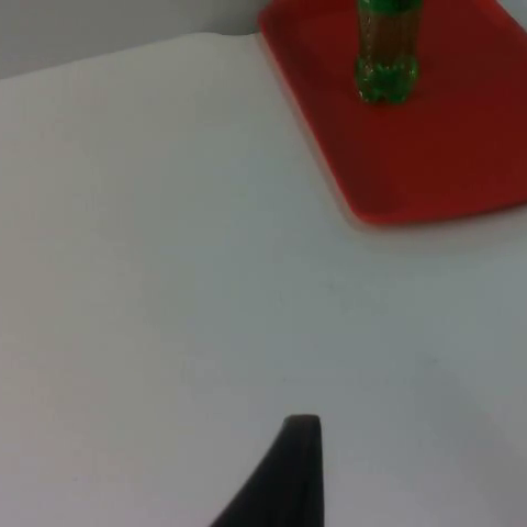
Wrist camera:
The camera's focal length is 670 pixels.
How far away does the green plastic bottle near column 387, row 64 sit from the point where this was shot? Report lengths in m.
The depth is 0.612 m.
